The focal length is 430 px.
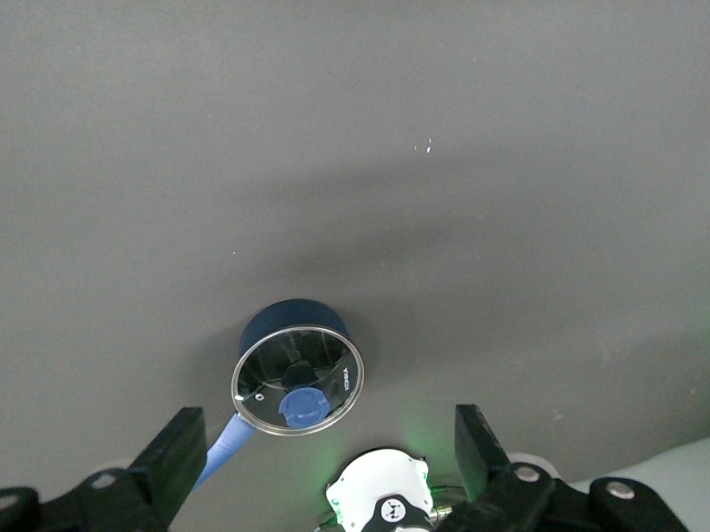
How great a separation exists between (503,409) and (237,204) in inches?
23.42

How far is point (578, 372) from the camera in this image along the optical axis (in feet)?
2.616

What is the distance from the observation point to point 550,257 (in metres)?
0.678

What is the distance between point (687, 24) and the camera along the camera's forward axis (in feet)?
1.893

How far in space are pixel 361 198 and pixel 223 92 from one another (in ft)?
0.681

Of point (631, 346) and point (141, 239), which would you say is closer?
point (141, 239)

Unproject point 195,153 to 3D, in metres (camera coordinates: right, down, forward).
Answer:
(-0.191, -0.138, 0.502)

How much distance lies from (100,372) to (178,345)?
0.110 m

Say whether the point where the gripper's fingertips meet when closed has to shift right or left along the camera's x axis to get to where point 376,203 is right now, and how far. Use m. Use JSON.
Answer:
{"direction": "right", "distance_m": 0.034}

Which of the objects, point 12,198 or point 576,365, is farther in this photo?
point 576,365

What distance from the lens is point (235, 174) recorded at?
1.712ft

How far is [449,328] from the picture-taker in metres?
0.688

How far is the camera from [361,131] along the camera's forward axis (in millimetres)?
535

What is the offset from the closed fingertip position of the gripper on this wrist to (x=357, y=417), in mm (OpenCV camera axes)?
(9, 184, 555)

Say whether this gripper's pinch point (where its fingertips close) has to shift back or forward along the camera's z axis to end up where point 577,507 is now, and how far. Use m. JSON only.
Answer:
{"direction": "back", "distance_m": 0.064}

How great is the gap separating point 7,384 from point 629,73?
0.934 metres

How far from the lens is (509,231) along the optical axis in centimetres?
64.2

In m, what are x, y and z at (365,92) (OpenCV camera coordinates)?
(0.008, -0.215, 0.518)

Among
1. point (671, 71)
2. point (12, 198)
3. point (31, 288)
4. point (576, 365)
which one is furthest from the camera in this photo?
point (576, 365)

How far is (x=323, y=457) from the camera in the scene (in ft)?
2.418

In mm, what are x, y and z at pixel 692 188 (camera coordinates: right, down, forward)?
(540, -132, 689)

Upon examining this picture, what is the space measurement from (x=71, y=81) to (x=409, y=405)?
64.6 cm

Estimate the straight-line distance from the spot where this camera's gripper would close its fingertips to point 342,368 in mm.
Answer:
411

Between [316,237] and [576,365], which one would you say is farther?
[576,365]

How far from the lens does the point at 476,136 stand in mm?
571

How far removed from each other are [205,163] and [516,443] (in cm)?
75.3

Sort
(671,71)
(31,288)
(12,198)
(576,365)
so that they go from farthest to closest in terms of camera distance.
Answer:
(576,365) → (671,71) → (31,288) → (12,198)
